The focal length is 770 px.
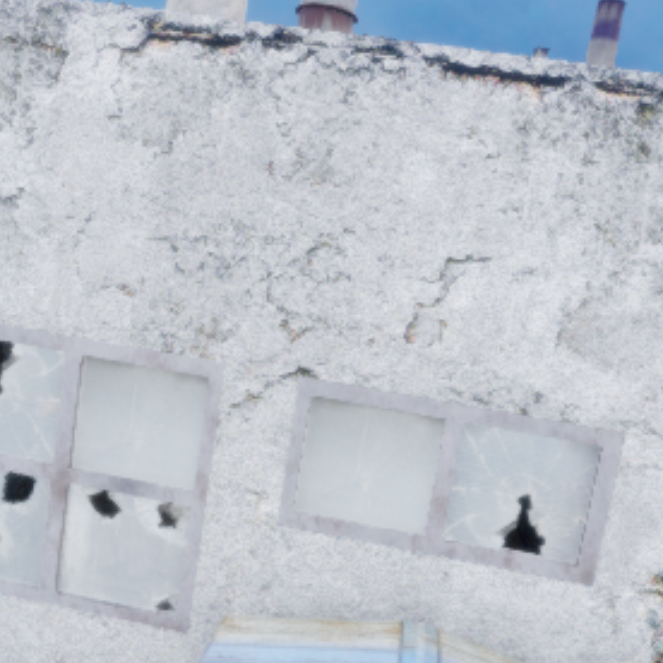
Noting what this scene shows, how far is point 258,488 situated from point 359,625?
144 cm

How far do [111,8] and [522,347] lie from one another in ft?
14.4

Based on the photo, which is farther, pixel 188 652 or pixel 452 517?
pixel 452 517

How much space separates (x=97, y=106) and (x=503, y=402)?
4192 mm

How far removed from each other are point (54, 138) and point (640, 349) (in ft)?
16.9

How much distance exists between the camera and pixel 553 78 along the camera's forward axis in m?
6.07

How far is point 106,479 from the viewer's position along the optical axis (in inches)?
268

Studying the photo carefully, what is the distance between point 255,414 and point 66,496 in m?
1.94

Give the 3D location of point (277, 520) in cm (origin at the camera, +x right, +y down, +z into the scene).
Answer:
(-47, 165, 663)

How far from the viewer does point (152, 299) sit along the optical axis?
6585mm

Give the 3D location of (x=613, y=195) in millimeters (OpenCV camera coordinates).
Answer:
(2220, -1059, 6094)

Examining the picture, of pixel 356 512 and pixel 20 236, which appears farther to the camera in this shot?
pixel 356 512

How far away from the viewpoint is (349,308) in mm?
6403

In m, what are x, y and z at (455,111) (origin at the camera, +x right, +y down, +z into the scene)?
(0.99, -1.74, 6.17)

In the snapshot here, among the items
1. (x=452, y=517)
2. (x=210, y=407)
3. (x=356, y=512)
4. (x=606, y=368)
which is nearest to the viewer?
(x=606, y=368)

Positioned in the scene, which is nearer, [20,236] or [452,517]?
[20,236]

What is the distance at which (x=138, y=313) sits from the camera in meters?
6.61

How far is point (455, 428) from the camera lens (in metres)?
6.43

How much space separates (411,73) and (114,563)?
10.9 m

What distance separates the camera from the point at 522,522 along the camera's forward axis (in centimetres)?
1863

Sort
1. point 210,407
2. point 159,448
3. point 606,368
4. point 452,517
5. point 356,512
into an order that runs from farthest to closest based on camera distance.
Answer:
point 159,448
point 356,512
point 452,517
point 210,407
point 606,368

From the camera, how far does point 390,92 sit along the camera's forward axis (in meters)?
6.22

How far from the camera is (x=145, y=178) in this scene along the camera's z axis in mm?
6502
